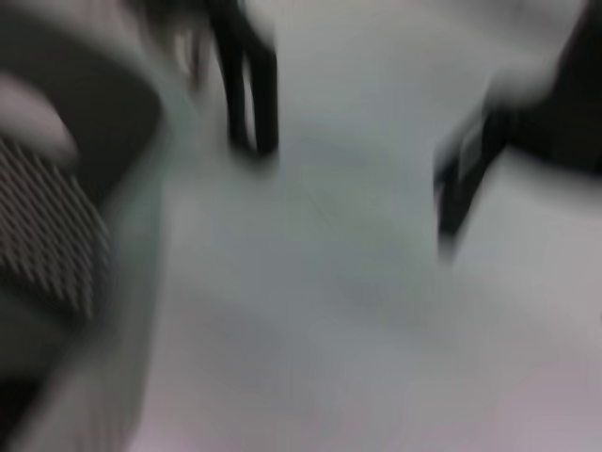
**Question:** Is point (x=429, y=24) less than 40in away from where the picture was taken?
**Answer:** yes

**Question:** What is the depth value of point (x=67, y=198) in inches? Number only.
**Answer:** 10.7

**Question:** Is point (x=348, y=49) more in the foreground than point (x=276, y=217)?
**Answer:** no

**Question:** At what distance from the camera does point (x=315, y=90) appear in inches? Number only.
**Answer:** 21.3

